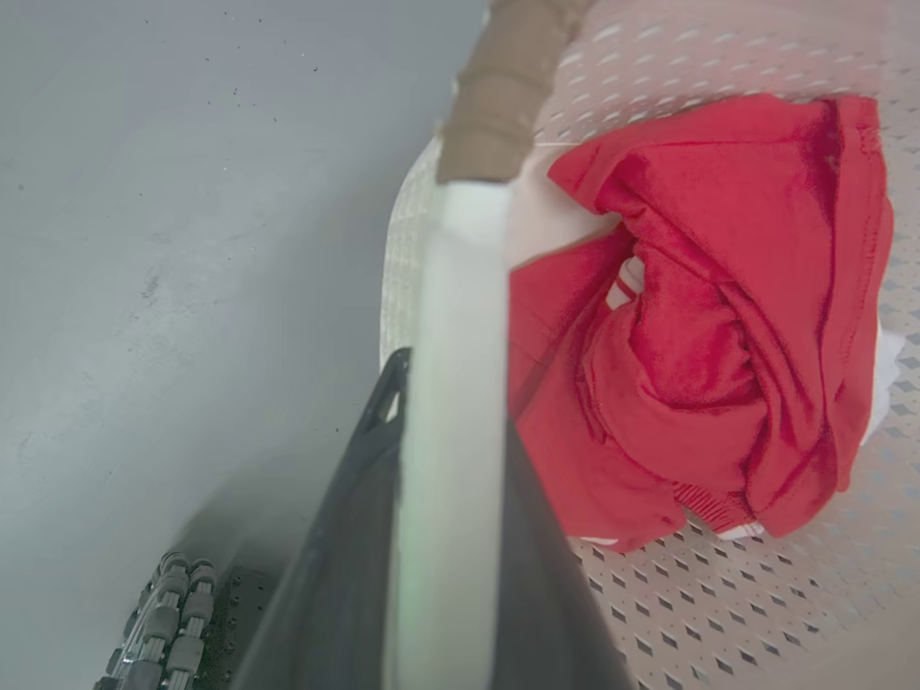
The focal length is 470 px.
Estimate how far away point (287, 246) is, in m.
0.407
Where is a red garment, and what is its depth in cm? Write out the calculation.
Pixel: (690, 396)
Edge pixels: (698, 515), (703, 107)
Apparent size = √((703 − 698)² + (515 − 107)²) = 408 px
Real size ≈ 19.4 cm
Depth = focal length × real size / apparent size = 470 × 19.4 / 408 = 22.3 cm
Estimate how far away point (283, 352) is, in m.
0.423
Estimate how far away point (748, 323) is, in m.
0.202
